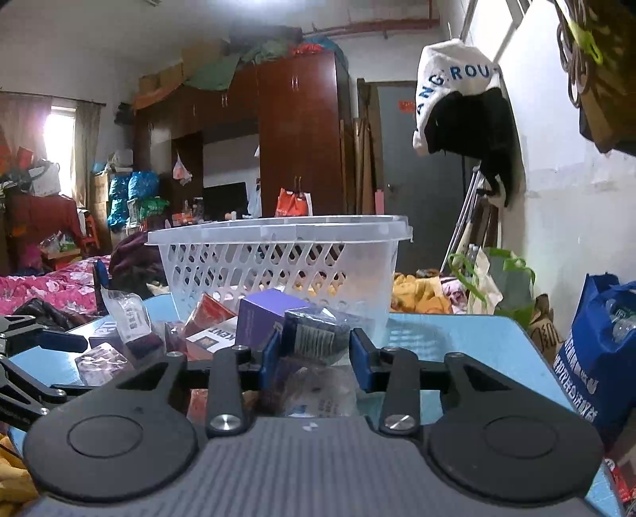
The depth of the dark wardrobe at (298, 131) is 2.45m.
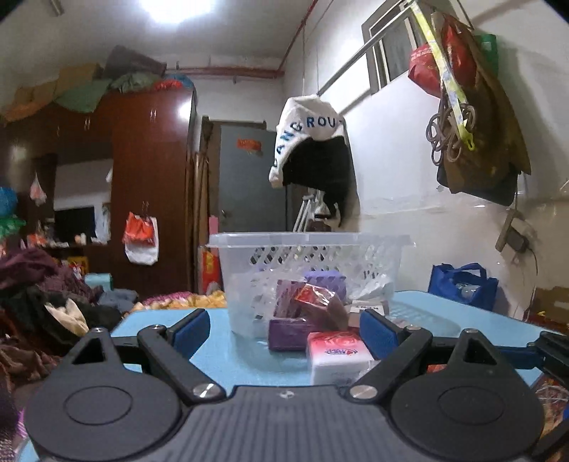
The depth of the pink-and-white tissue pack at (338, 355) is 0.21m.
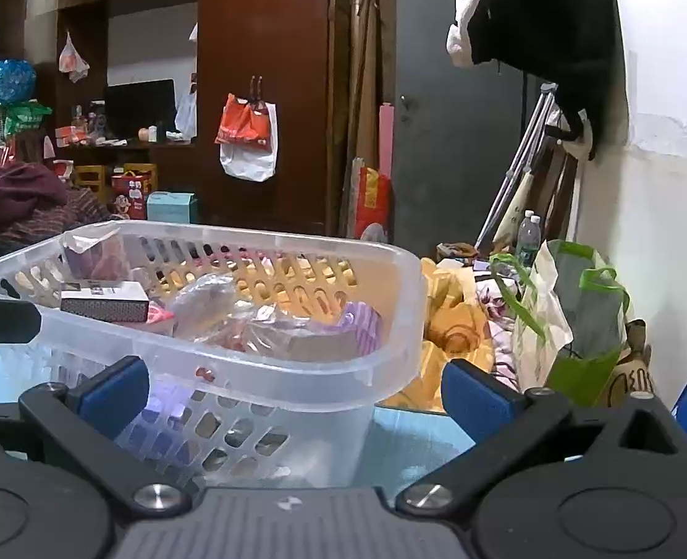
The depth of the grey KENT box at (104, 299) is 0.25m.
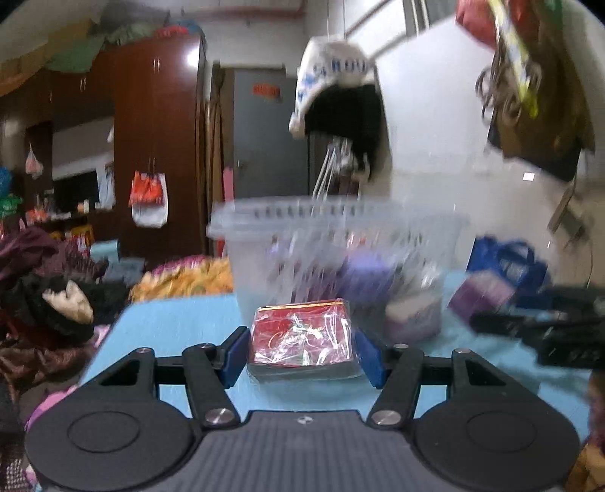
The depth of the point at (497, 215) is 0.74m.
